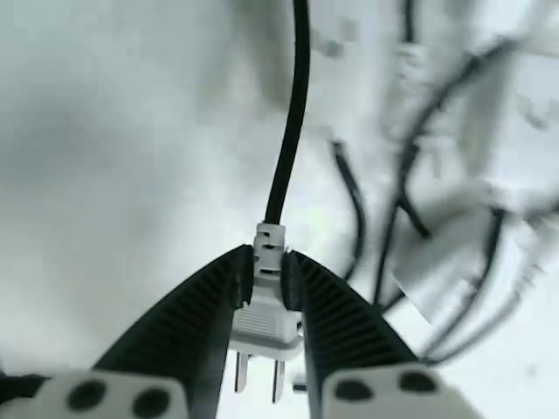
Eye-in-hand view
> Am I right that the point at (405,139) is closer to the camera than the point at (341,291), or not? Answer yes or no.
no
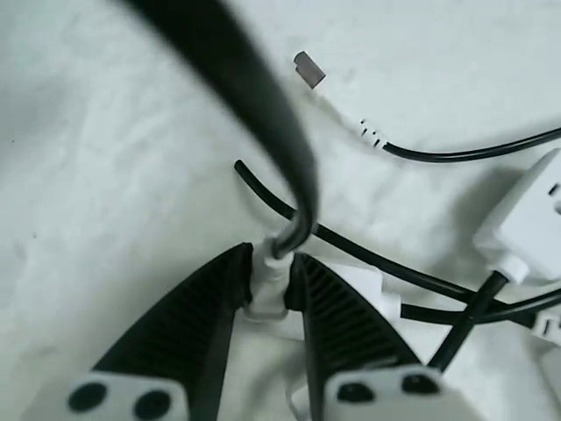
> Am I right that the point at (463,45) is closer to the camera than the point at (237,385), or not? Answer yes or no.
no
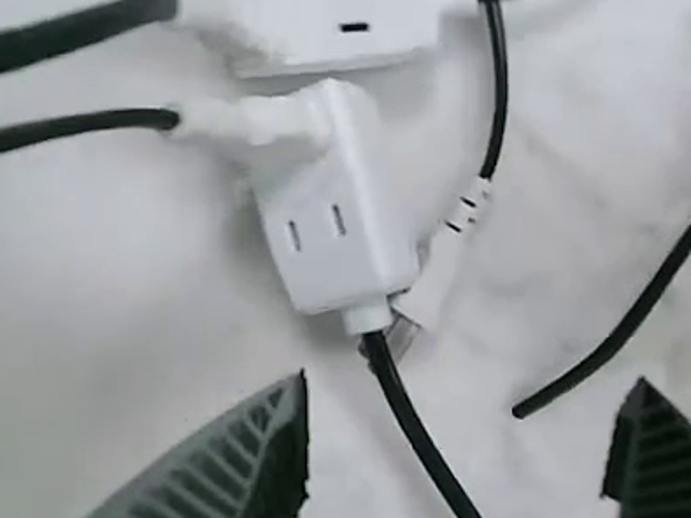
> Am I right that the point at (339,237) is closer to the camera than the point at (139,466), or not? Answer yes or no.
yes
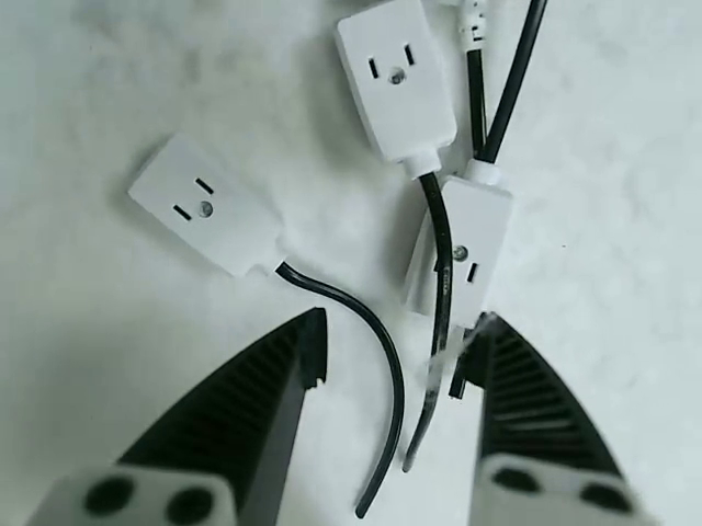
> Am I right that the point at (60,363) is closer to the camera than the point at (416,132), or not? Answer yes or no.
no
